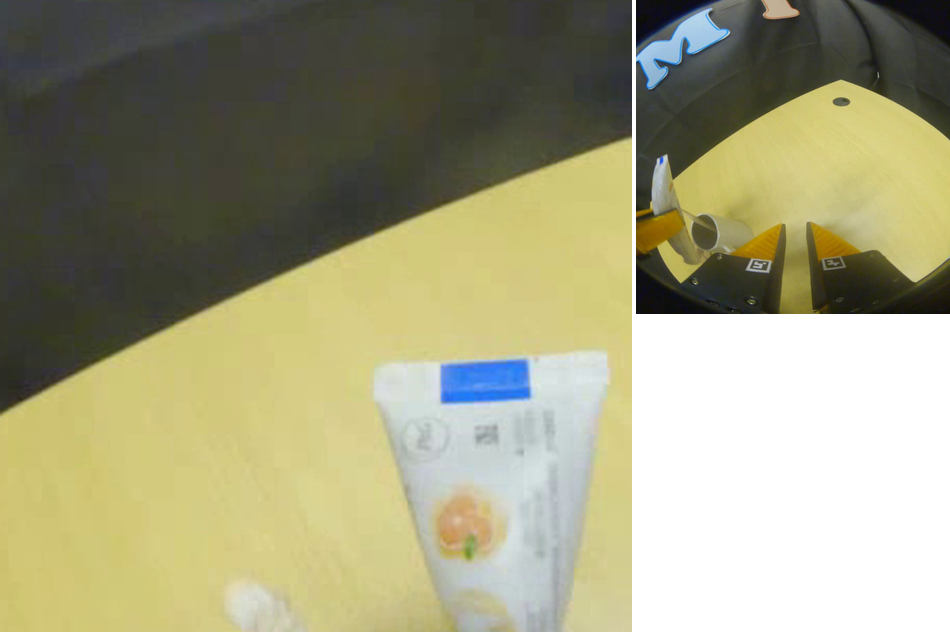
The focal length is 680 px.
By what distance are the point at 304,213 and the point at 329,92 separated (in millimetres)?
119

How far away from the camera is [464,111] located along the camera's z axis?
1.760 ft

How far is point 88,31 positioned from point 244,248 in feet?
0.807

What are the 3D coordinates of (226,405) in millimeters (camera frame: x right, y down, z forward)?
(-59, 63, 414)

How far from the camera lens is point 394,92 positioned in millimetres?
509

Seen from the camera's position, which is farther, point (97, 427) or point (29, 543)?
point (97, 427)

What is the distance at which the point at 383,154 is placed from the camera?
54.4 cm

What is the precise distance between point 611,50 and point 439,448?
58.0 cm

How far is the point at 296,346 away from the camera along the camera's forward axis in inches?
17.34

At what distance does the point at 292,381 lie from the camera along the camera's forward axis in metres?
0.417

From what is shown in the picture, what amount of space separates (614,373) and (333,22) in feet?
1.156

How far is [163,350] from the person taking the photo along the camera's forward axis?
46.8 centimetres

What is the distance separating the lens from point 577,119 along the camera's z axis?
1.871 feet

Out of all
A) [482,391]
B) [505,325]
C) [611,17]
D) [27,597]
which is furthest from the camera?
[611,17]

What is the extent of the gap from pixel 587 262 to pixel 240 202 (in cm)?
27.9

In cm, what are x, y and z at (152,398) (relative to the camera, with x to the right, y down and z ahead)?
(-11.3, 6.0, 43.5)

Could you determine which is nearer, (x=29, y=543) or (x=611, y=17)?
(x=29, y=543)

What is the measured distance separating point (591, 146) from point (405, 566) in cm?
50.2

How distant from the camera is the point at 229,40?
44.5 centimetres

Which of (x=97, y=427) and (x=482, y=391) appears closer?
(x=482, y=391)

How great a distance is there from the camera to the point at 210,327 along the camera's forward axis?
1.558 feet

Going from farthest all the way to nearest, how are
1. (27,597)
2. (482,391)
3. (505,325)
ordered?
(505,325), (27,597), (482,391)

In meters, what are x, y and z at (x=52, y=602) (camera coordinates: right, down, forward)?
(-0.166, 0.178, 0.331)
